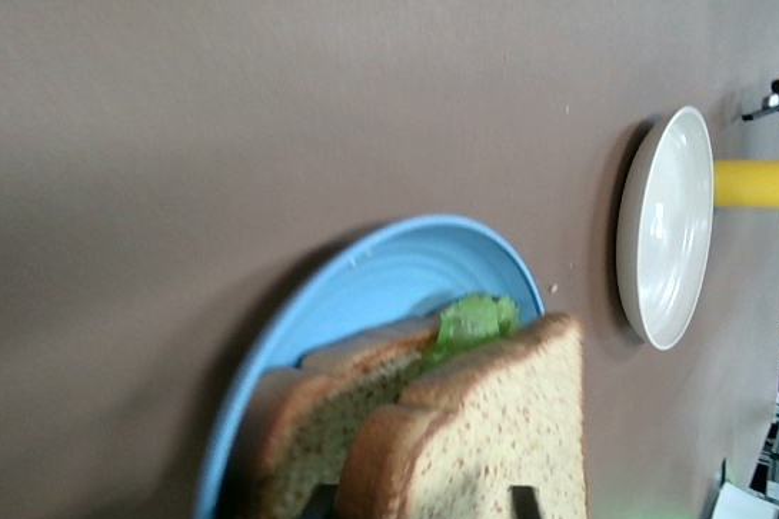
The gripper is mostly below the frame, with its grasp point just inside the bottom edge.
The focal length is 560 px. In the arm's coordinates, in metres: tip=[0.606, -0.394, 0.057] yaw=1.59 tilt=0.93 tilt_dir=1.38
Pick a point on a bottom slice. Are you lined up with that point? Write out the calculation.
Bottom slice: pixel (293, 428)
Spot straight below the gripper: (425, 513)
Gap right in the picture: about -0.016 m
Gap up in the picture: about 0.022 m
Picture right, in the arm's axes = (cos(yaw), sin(yaw)) = (cos(1.59), sin(1.59)) = (-0.019, 1.000)
Picture up, in the arm's axes = (-sin(yaw), cos(yaw)) = (-1.000, -0.019)
Move = gap right * picture right + gap up * picture up = -0.016 * (-0.019, 1.000) + 0.022 * (-1.000, -0.019) = (-0.022, -0.016) m
New position = tip + move = (0.606, -0.394) + (-0.022, -0.016) = (0.584, -0.410) m
Length of the move = sqrt((-0.022)^2 + (-0.016)^2) = 0.027 m
Lined up (within 0.02 m)? 0.027 >= 0.02, so no
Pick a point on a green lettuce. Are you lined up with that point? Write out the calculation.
Green lettuce: pixel (478, 319)
Spot straight below the gripper: (425, 513)
Gap right in the picture: about 0.082 m
Gap up in the picture: about 0.033 m
Picture right, in the arm's axes = (cos(yaw), sin(yaw)) = (cos(1.59), sin(1.59)) = (-0.019, 1.000)
Picture up, in the arm's axes = (-sin(yaw), cos(yaw)) = (-1.000, -0.019)
Move = gap right * picture right + gap up * picture up = 0.082 * (-0.019, 1.000) + 0.033 * (-1.000, -0.019) = (-0.035, 0.081) m
New position = tip + move = (0.606, -0.394) + (-0.035, 0.081) = (0.571, -0.313) m
Length of the move = sqrt((-0.035)^2 + 0.081^2) = 0.088 m
Lined up (within 0.02 m)? 0.088 >= 0.02, so no
